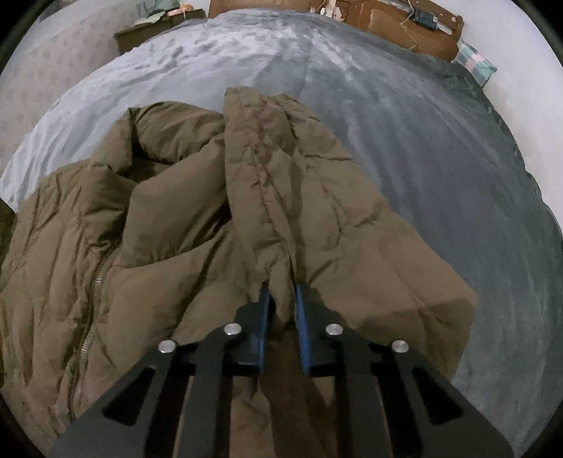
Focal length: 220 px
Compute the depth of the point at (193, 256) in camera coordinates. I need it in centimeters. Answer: From the lens, the point at (193, 256) is about 15.1 cm away.
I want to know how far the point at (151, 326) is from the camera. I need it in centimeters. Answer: The distance between the lens and the point at (151, 326) is 11.5 cm.
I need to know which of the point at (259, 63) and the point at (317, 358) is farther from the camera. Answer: Of the point at (259, 63) and the point at (317, 358), the camera is farther from the point at (259, 63).
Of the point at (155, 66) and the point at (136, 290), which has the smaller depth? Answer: In the depth comparison of the point at (155, 66) and the point at (136, 290), the closer one is the point at (136, 290).
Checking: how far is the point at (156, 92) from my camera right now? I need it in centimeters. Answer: From the lens, the point at (156, 92) is about 30.8 cm away.
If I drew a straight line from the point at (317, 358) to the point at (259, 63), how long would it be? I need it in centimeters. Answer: The distance separating the point at (317, 358) and the point at (259, 63) is roughly 55.7 cm.
